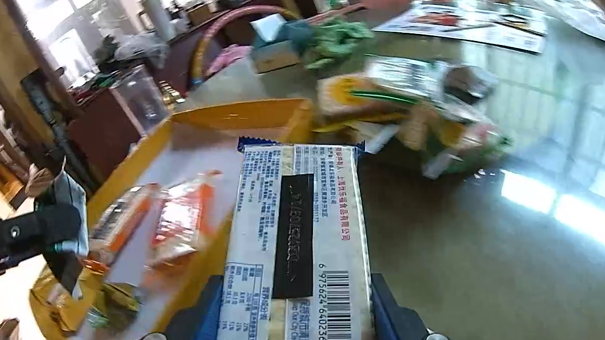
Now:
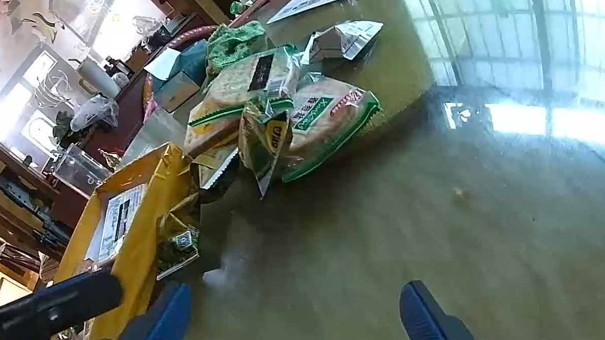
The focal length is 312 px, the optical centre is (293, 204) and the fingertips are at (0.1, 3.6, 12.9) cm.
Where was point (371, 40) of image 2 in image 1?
[489, 87]
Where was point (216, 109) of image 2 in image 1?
[368, 89]
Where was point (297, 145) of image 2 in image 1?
[459, 147]
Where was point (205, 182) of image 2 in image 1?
[366, 146]
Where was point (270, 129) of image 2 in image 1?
[449, 126]
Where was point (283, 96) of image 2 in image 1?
[447, 105]
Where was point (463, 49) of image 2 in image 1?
[531, 120]
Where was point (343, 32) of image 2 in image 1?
[472, 72]
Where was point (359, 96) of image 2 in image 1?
[496, 129]
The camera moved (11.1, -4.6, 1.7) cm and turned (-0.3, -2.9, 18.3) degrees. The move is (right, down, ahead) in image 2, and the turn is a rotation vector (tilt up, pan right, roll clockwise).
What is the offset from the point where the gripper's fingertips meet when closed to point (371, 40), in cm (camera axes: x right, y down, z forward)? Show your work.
Match in image 1: (489, 87)
Lens distortion: too large to triangulate
Estimated depth ≈ 26.5 cm
Right of the camera ≈ 7.6 cm
Down from the camera ≈ -15.8 cm
From the fingertips = (right, down, depth) - fingertips = (7.6, -15.8, 26.5) - (0.1, 3.6, 12.9) = (7.5, -19.4, 13.6) cm
Is that point where the fingertips would close? no
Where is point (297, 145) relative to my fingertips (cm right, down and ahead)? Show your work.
Match in image 1: (459, 147)
Lens distortion: too large to triangulate
Estimated depth ≈ 19.2 cm
Right of the camera = (x - centre x) × depth / focal length = (297 - 293) × 19.2 / 312 = 0.2 cm
Down from the camera = (y - centre y) × depth / focal length = (145 - 204) × 19.2 / 312 = -3.6 cm
From the fingertips = (right, down, depth) - fingertips = (0.2, -3.6, 19.2) - (0.1, 3.6, 12.9) = (0.1, -7.2, 6.3) cm
Is that point where the fingertips would close? no
